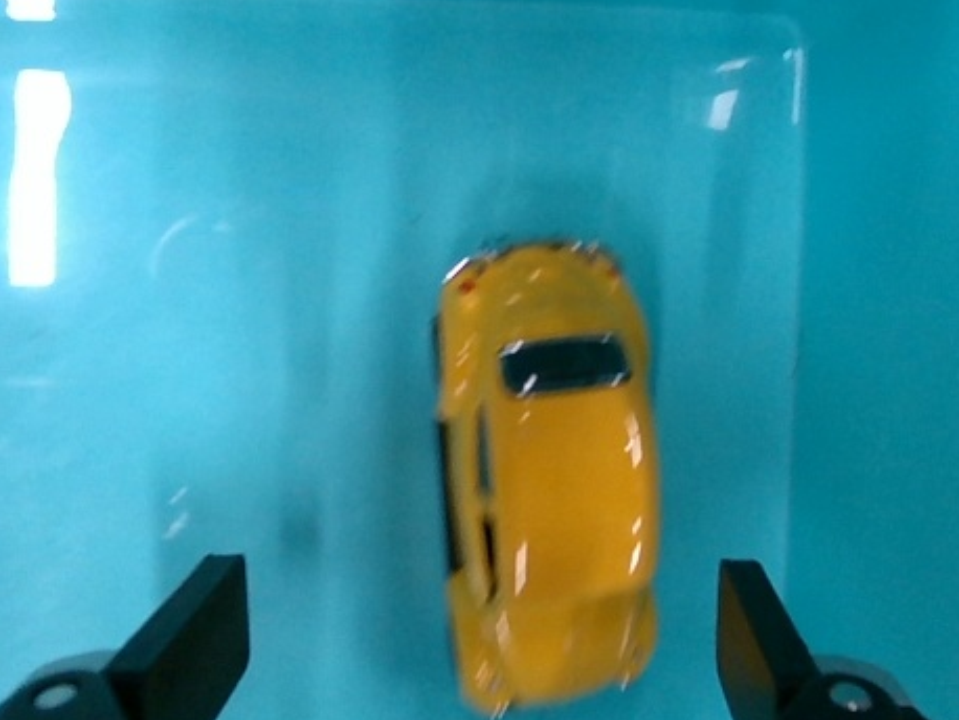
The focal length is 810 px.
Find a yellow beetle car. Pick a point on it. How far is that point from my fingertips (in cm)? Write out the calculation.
Where the fingertips would meet: pixel (485, 577), depth ≈ 16.4 cm
Yellow beetle car: pixel (549, 474), depth ≈ 14.8 cm
Forward = object depth - fingertip depth = 14.8 - 16.4 = -1.6 cm
Right of the fingertips ≈ 1.3 cm
Down from the fingertips ≈ -2.5 cm
Total distance = sqrt(forward^2 + right^2 + down^2) = sqrt((-1.6)^2 + 1.3^2 + (-2.5)^2) = 3.2 cm
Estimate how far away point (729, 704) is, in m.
0.138
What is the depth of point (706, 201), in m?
0.195
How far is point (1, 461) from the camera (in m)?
0.162
